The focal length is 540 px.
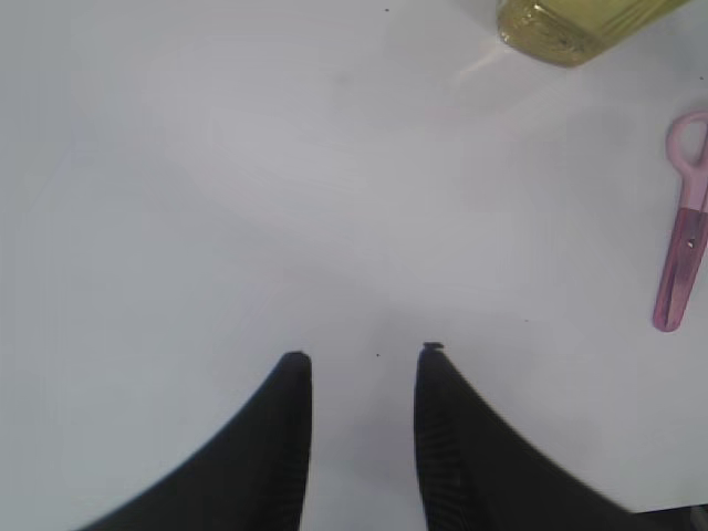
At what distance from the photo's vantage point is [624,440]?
0.31 metres

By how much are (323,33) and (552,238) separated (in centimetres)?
16.8

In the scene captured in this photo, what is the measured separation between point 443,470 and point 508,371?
23.0cm

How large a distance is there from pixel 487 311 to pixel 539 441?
0.08m

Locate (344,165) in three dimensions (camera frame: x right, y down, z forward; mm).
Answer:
(-5, -45, 299)

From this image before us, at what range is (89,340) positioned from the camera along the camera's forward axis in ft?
0.98

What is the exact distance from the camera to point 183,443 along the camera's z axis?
303mm

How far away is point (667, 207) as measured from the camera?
12.01 inches

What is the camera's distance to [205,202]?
0.977 ft

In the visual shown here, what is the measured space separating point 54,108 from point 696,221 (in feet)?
1.17

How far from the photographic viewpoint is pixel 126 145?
0.968 feet

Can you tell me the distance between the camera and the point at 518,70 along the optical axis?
0.982 feet

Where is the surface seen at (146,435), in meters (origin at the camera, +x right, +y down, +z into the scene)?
(-0.114, 0.103, 0.302)

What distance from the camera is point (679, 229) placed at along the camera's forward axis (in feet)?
1.00

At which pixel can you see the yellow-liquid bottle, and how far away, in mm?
(570, 20), 263 mm
